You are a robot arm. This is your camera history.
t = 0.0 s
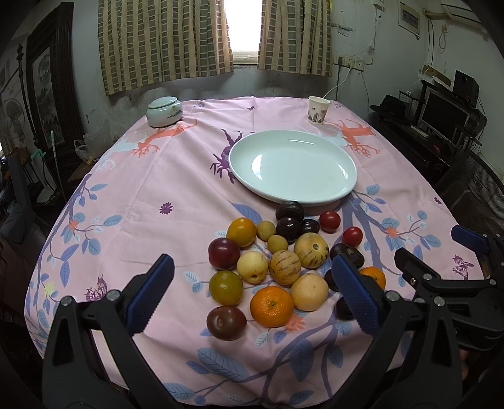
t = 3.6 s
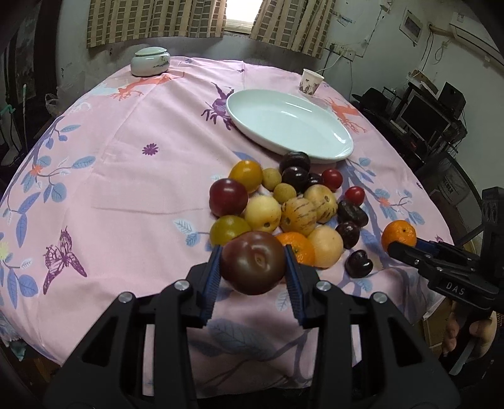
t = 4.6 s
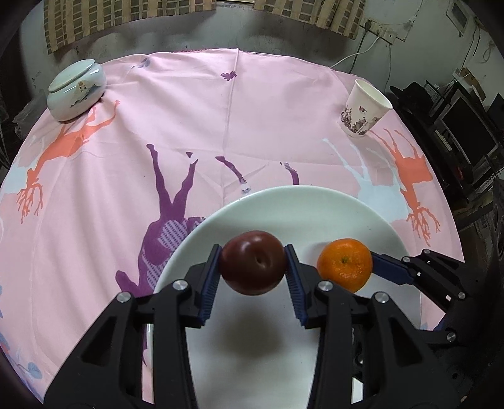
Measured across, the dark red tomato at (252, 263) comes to 0.038 meters.
